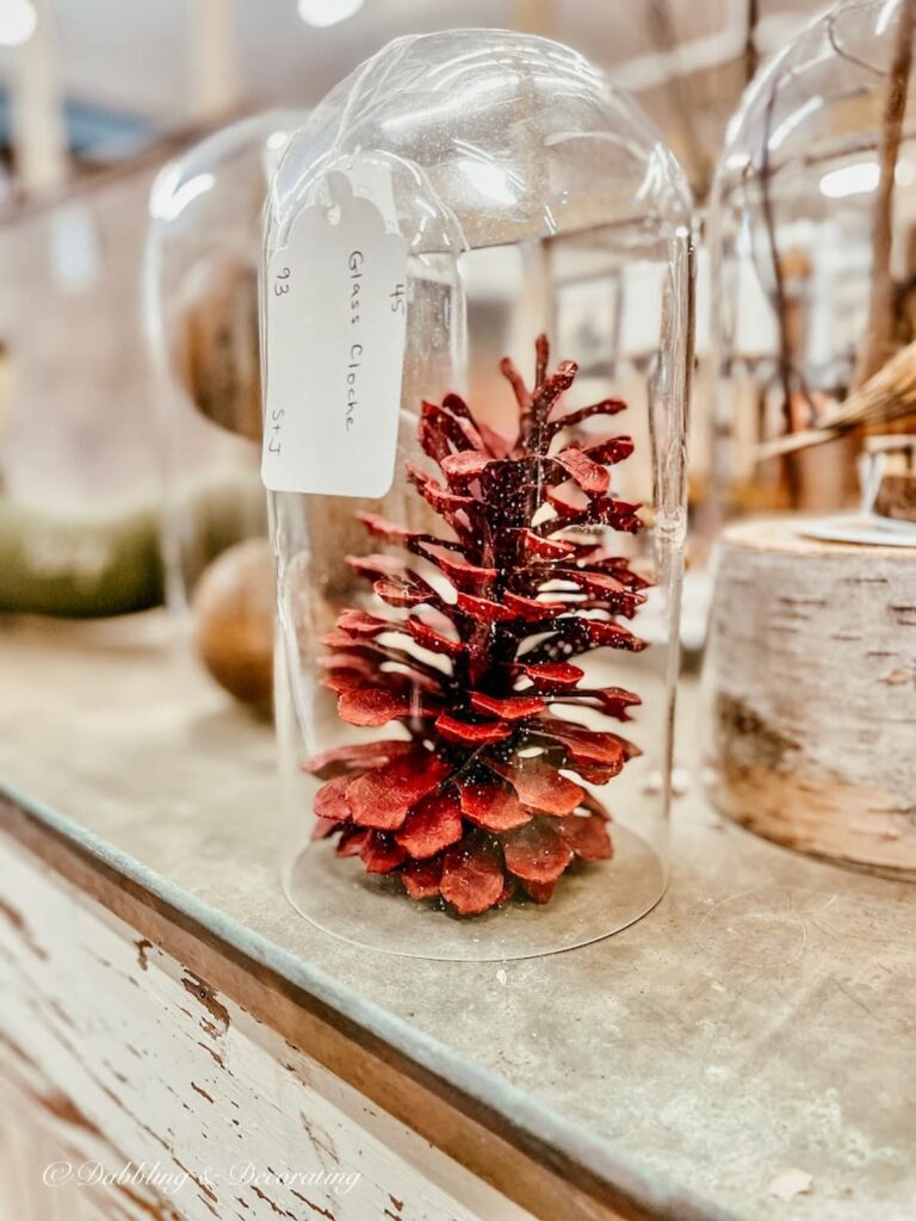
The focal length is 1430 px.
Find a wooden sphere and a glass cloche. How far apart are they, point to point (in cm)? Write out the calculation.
Wooden sphere: pixel (239, 620), depth ≈ 49.5 cm
Glass cloche: pixel (475, 500), depth ≈ 34.4 cm
Offset across the image ≈ 8.6 cm
Depth offset = 49.5 - 34.4 = 15.1 cm
Distance = √(offset across the image² + depth offset²) = √(8.6² + 15.1²) = 17.4 cm
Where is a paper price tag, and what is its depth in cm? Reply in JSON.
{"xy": [338, 342], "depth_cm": 35.1}
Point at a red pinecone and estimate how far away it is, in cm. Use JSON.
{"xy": [487, 658], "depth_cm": 35.5}
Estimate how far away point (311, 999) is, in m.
0.31
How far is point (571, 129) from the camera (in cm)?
37.8
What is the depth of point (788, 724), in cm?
39.1
